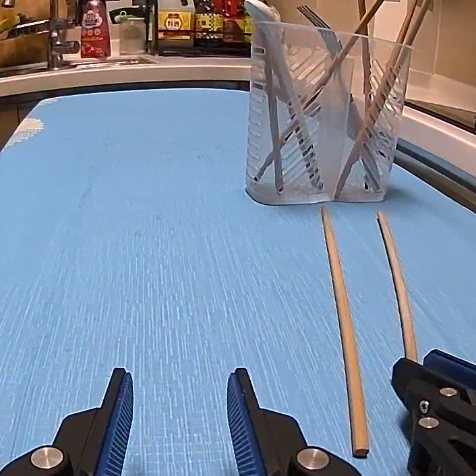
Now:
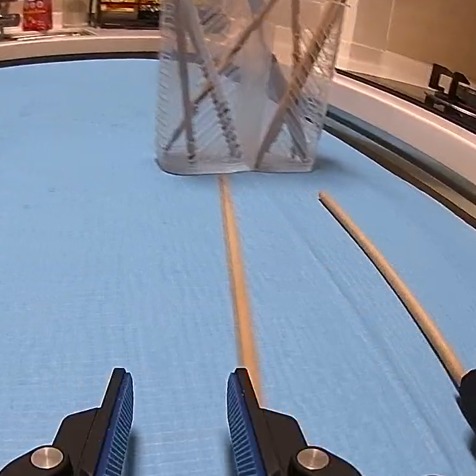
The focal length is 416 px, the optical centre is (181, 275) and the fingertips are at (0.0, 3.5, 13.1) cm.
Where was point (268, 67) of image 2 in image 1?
[346, 105]
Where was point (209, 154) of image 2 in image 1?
[297, 186]
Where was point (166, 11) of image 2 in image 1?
[255, 53]
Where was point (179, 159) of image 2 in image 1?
[268, 190]
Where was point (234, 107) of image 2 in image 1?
[318, 144]
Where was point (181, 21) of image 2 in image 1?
[270, 64]
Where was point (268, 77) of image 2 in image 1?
[346, 115]
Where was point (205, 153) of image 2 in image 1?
[294, 185]
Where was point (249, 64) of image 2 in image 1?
[329, 102]
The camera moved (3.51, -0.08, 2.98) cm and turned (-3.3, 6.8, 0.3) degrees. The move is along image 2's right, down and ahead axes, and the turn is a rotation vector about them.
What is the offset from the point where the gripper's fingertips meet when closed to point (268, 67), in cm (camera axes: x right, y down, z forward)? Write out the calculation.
In image 1: (346, 105)
Lens distortion: too large to triangulate
Estimated depth ≈ 29.2 cm
Right of the camera ≈ 6.8 cm
Down from the camera ≈ -16.4 cm
From the fingertips = (right, down, depth) - fingertips = (6.8, -16.4, 29.2) - (0.0, 3.5, 13.1) = (6.8, -19.9, 16.1) cm
If I closed now, would that point be between the fingertips? no
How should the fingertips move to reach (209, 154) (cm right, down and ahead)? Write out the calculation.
In image 1: (297, 186)
Lens distortion: too large to triangulate
Estimated depth ≈ 32.2 cm
Right of the camera ≈ 2.2 cm
Down from the camera ≈ -9.7 cm
From the fingertips = (right, down, depth) - fingertips = (2.2, -9.7, 32.2) - (0.0, 3.5, 13.1) = (2.2, -13.2, 19.1) cm
If I closed now, would that point be between the fingertips? no
